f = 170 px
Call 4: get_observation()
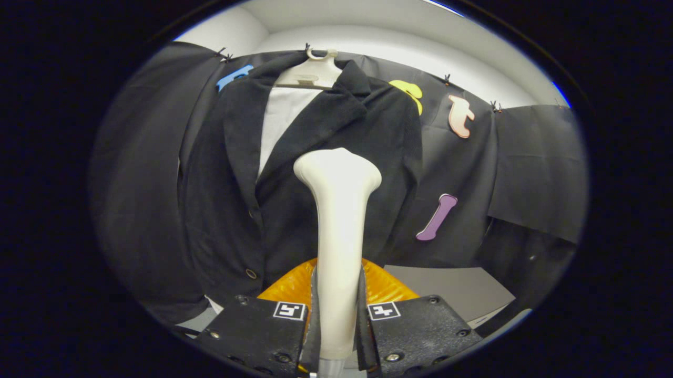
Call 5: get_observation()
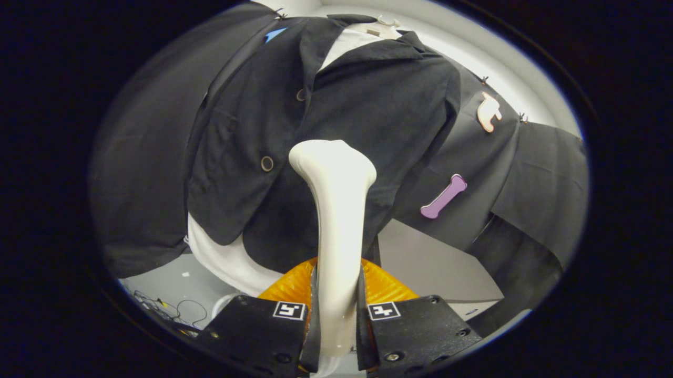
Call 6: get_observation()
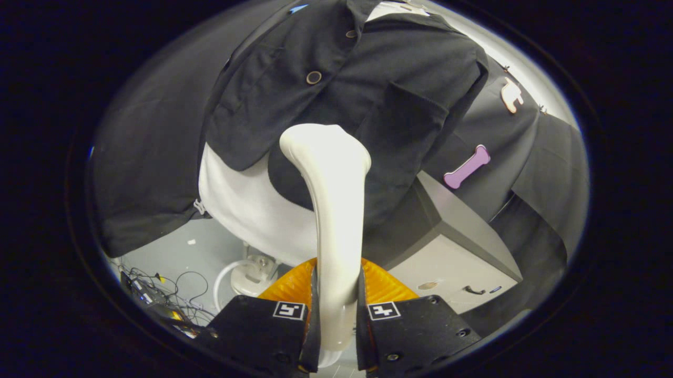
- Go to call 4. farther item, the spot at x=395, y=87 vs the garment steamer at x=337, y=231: The spot at x=395, y=87
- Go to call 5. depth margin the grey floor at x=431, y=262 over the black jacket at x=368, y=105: 9.7 centimeters
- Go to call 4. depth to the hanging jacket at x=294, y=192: 21.3 centimeters
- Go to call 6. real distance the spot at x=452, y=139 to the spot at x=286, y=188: 74.3 centimeters
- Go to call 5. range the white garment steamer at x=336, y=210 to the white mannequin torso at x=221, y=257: 29.3 centimeters
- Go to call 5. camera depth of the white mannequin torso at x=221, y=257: 24.1 centimeters
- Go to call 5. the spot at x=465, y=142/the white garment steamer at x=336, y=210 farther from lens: The spot at x=465, y=142
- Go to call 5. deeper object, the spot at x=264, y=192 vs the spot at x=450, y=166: The spot at x=450, y=166
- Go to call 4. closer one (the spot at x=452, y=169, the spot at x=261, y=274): The spot at x=261, y=274
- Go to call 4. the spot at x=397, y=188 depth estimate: 22.7 centimeters
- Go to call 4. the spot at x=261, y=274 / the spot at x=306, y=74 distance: 39.1 centimeters
